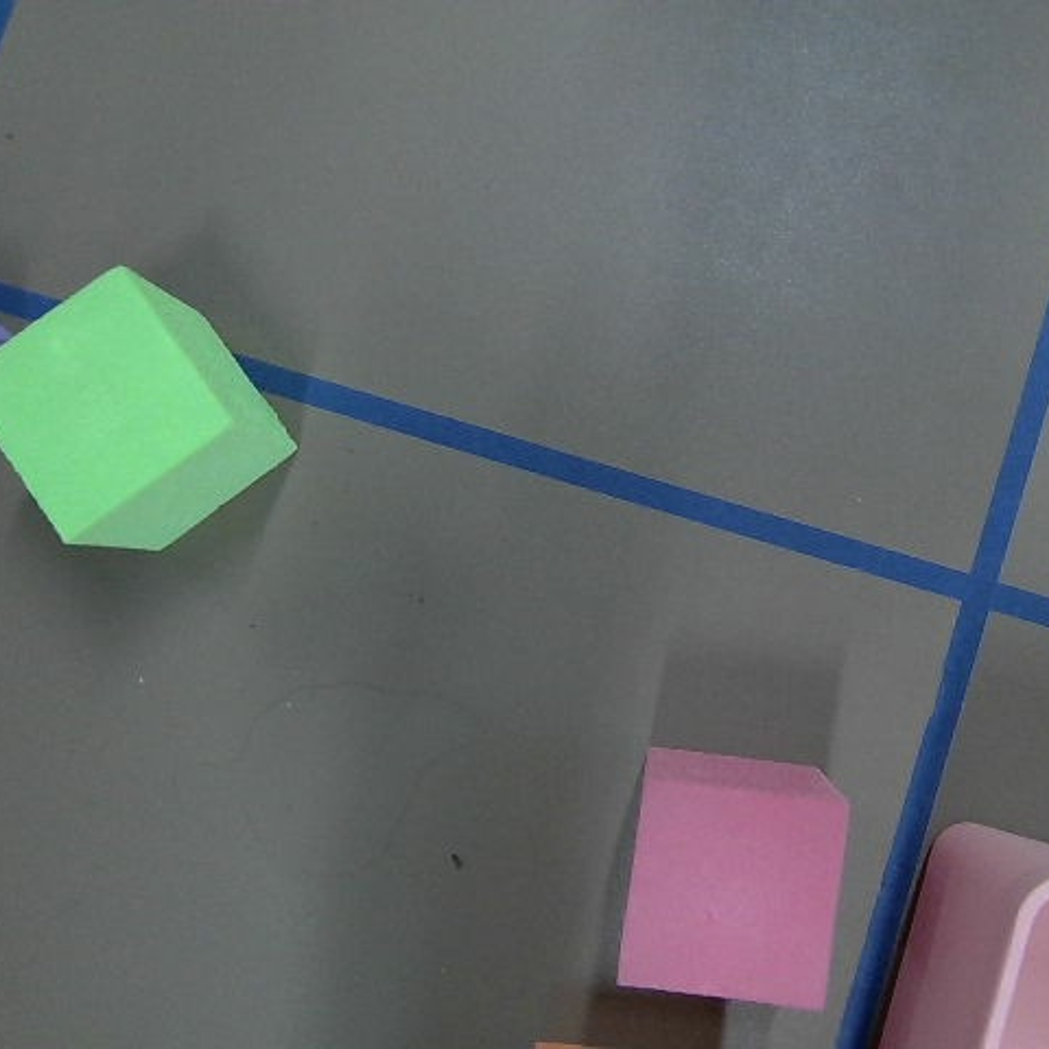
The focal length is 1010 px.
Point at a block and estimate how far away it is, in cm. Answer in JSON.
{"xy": [119, 405], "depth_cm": 29.8}
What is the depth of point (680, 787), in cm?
29.2
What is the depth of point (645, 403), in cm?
35.8
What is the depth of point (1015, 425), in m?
0.357
